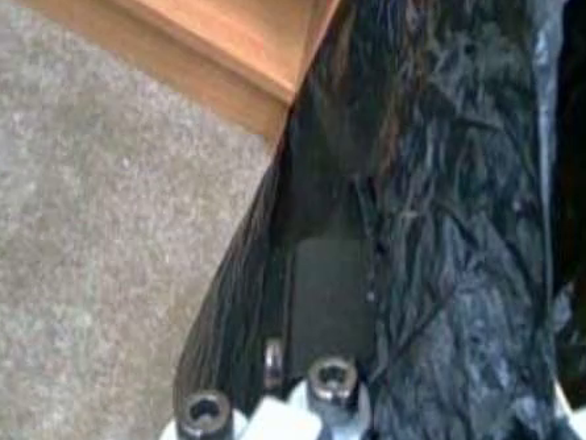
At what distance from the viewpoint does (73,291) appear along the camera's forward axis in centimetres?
49.3

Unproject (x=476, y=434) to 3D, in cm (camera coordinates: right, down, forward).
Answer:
(2.3, 2.0, 7.8)

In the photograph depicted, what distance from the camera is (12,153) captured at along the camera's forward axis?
0.527 m

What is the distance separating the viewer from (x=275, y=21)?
62.4 centimetres

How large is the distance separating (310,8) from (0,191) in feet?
1.039

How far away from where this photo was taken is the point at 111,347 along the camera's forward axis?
19.06 inches

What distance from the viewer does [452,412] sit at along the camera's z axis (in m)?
0.079

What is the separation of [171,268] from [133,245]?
3.3 cm

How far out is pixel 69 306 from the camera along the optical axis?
0.487 m

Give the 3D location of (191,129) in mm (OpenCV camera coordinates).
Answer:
(-94, -64, 614)

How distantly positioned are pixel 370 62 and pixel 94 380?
0.396m

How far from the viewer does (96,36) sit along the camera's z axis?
60.9 centimetres

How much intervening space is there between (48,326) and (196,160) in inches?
7.21

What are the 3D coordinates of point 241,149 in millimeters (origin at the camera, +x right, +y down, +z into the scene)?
(-48, -51, 627)

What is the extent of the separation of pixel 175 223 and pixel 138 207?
3.2 centimetres

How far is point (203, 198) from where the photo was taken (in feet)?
1.908

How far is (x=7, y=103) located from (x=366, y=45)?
1.615 feet

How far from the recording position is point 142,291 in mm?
515
